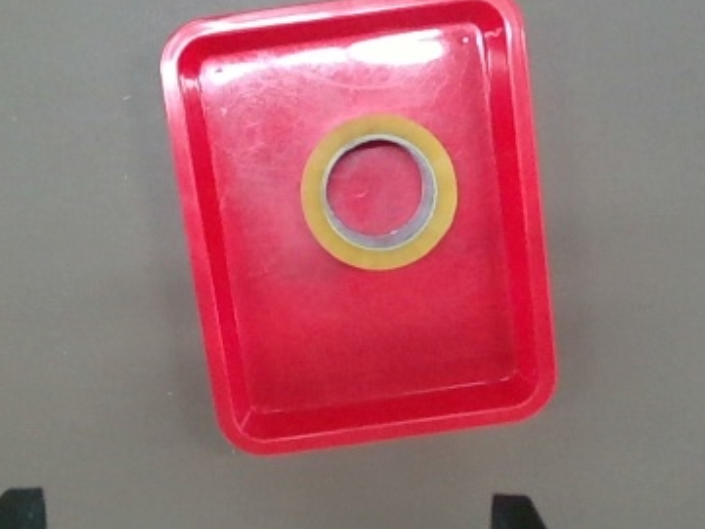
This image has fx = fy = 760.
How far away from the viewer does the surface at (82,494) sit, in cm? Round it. ~62 cm
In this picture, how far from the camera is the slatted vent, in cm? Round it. No slatted vent in view
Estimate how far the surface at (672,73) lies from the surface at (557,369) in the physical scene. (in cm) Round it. ~25 cm
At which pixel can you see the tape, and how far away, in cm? (311,202), 55 cm
